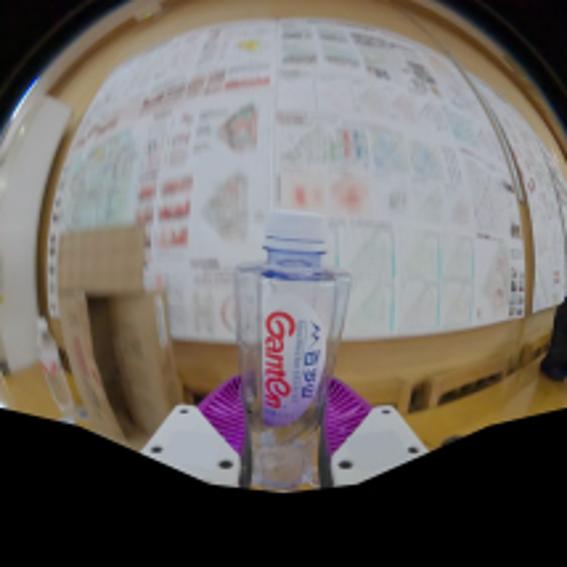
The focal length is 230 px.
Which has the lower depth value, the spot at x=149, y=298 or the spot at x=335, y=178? the spot at x=149, y=298
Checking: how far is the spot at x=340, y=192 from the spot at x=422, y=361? 0.440 metres
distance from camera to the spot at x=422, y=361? 0.469 metres
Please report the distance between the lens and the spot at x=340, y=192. 0.439 metres
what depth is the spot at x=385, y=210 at 0.436 metres
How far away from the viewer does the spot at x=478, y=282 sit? 0.430 metres
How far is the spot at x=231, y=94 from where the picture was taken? 0.433 metres
